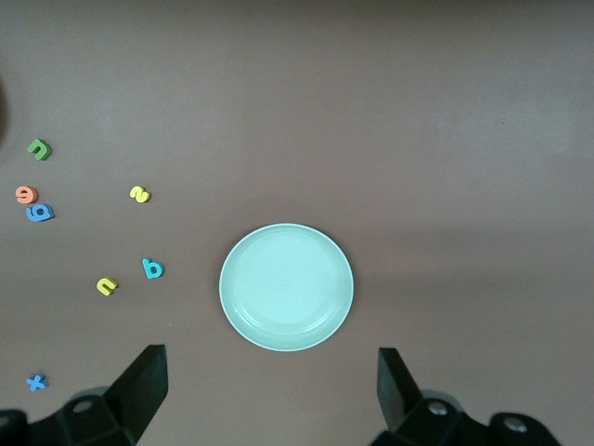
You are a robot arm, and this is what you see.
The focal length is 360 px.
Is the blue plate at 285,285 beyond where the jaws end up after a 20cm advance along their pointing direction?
Yes
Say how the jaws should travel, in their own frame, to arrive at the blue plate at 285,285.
Left: 0.7cm; down: 7.9cm; forward: 38.1cm
